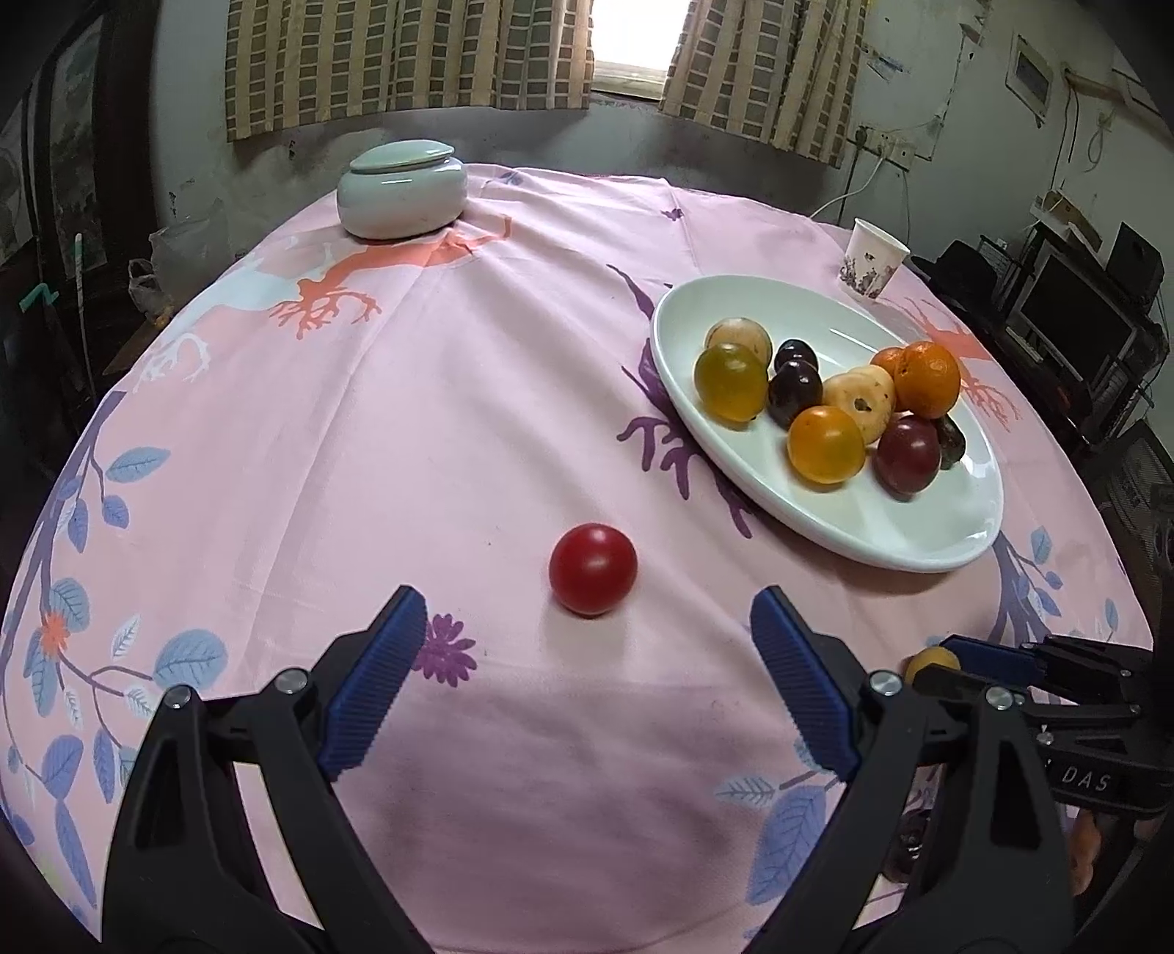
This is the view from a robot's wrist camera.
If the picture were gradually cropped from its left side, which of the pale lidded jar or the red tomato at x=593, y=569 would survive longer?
the red tomato

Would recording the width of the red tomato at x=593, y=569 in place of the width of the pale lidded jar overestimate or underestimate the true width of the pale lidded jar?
underestimate

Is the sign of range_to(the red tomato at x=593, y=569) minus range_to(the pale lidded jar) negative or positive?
negative

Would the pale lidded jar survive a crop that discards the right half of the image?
yes

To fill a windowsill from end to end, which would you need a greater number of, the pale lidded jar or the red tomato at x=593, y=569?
the red tomato

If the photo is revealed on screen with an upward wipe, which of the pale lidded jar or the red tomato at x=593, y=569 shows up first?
the red tomato

